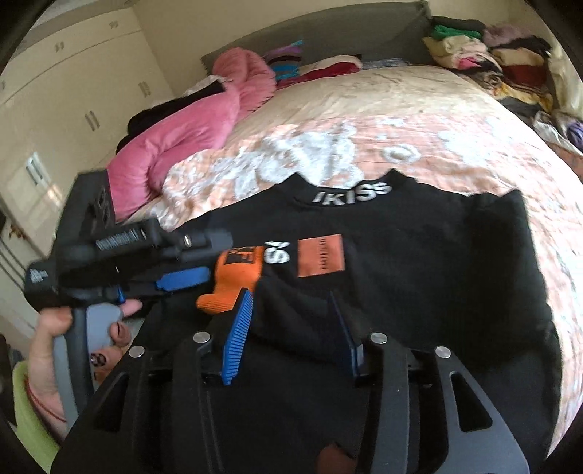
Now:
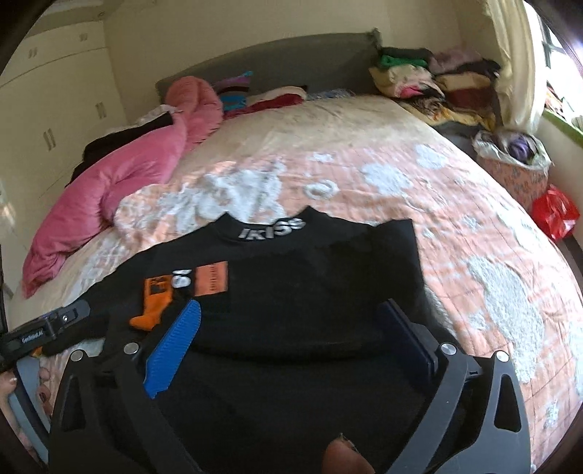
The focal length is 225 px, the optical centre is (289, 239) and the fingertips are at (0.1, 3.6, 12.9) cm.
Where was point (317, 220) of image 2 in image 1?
[404, 185]
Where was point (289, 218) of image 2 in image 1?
[373, 182]
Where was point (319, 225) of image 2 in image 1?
[406, 190]
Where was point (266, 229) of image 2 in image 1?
[346, 193]
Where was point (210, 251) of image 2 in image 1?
[278, 217]
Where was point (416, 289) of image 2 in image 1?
[523, 277]
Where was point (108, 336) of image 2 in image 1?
[152, 319]
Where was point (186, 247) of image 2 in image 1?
[247, 213]
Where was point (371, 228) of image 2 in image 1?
[464, 199]
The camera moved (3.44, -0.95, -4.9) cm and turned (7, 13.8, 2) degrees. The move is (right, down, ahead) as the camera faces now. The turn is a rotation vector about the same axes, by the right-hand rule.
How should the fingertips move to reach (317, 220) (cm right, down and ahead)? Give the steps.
Same point in image 1: (404, 185)
Lens distortion: too large to triangulate
Estimated depth ≈ 30.8 cm
Right of the camera = (x − centre x) × depth ÷ focal length = (317 − 289) × 30.8 ÷ 225 = 3.8 cm
Down from the camera = (y − centre y) × depth ÷ focal length = (220 − 239) × 30.8 ÷ 225 = -2.6 cm
From the fingertips = (right, down, depth) − fingertips = (3.8, -2.6, 30.8) − (0.1, 3.6, 12.9) = (3.7, -6.2, 17.9) cm
Between the fingers? no
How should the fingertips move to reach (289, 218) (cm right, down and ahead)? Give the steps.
Same point in image 1: (373, 182)
Lens distortion: too large to triangulate
Estimated depth ≈ 32.2 cm
Right of the camera = (x − centre x) × depth ÷ focal length = (289 − 289) × 32.2 ÷ 225 = 0.0 cm
Down from the camera = (y − centre y) × depth ÷ focal length = (218 − 239) × 32.2 ÷ 225 = -3.0 cm
From the fingertips = (right, down, depth) − fingertips = (0.0, -3.0, 32.2) − (0.1, 3.6, 12.9) = (-0.1, -6.6, 19.3) cm
Between the fingers? no
